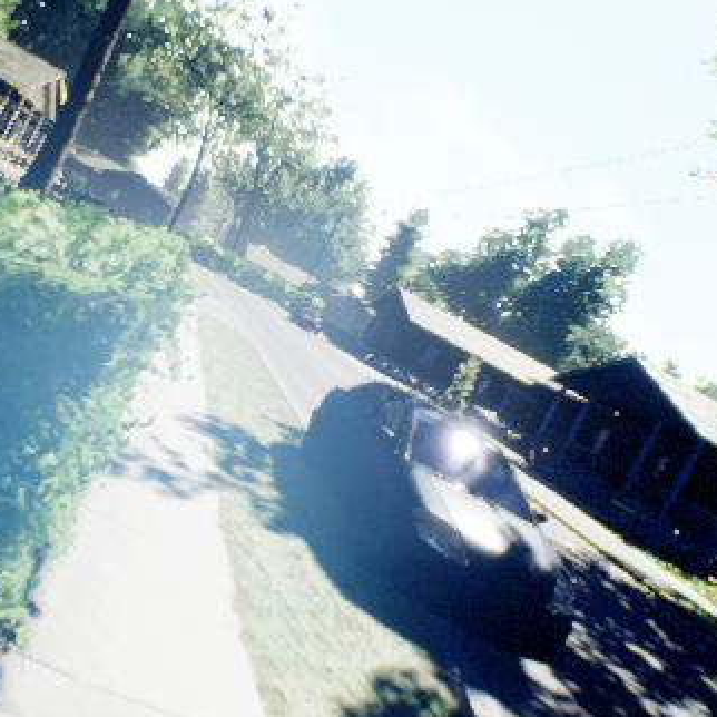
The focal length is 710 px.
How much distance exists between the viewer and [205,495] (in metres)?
6.32

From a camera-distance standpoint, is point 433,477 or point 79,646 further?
point 433,477

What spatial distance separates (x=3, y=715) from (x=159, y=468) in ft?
11.9

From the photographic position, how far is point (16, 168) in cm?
3657

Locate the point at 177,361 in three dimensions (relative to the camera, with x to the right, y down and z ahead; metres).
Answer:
(-0.81, 0.01, 3.04)

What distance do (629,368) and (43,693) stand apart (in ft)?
114

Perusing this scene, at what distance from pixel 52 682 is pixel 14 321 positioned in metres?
1.63

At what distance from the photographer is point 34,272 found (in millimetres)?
2286

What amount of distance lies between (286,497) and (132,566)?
3.36 metres

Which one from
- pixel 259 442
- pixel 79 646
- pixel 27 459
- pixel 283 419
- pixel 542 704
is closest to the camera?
pixel 27 459

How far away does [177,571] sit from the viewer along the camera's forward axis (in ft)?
15.2

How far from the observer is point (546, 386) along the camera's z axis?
156 feet

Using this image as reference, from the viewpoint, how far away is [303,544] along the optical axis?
6523mm

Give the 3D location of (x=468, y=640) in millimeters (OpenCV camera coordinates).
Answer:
(941, 2536, 6954)

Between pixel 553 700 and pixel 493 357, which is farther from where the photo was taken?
pixel 493 357

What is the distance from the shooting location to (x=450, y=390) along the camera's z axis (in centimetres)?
4098

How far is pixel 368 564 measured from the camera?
6768mm

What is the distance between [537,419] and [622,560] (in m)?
31.2

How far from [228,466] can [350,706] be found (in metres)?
3.63

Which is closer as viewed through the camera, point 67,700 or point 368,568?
point 67,700

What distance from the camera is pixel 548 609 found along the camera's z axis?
21.7 ft

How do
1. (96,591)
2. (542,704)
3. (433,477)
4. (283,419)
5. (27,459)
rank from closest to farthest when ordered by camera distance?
(27,459) → (96,591) → (542,704) → (433,477) → (283,419)

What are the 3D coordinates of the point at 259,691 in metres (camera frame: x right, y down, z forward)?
(-0.55, 1.73, 3.88)
